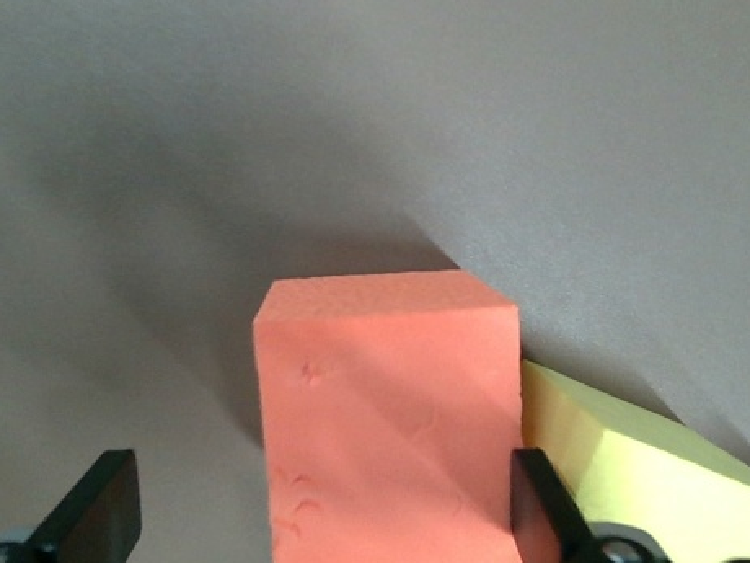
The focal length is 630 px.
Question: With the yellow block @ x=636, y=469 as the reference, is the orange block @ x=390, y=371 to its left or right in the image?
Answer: left

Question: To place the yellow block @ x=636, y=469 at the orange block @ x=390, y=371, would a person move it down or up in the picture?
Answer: up

